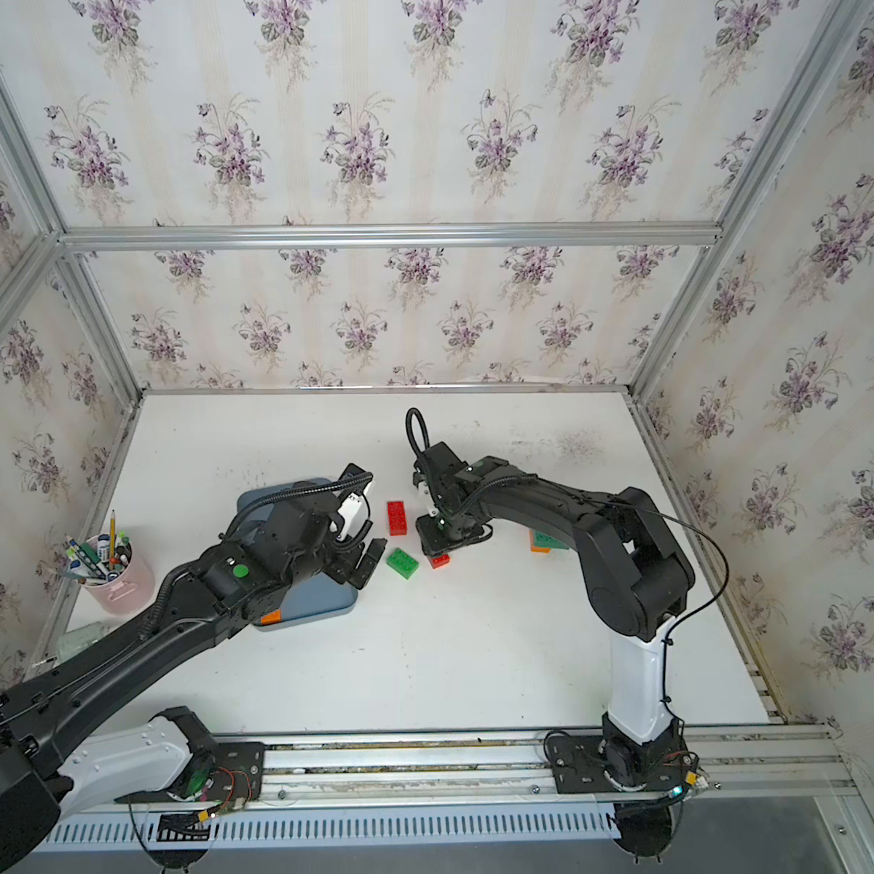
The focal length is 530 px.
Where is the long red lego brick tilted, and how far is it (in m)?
(397, 515), 1.007 m
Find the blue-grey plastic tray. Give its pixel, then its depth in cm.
(314, 595), 91.1 cm
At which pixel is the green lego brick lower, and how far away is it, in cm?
(399, 561), 94.4 cm
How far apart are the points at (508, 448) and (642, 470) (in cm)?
28.0
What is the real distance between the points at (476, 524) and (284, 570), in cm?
42.5
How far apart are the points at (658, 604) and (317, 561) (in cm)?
36.5
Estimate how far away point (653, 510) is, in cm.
55.1
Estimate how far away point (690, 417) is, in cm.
111.3
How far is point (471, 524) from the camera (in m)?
0.812
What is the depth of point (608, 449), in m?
1.136
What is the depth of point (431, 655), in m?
0.855
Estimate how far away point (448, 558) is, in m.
0.952
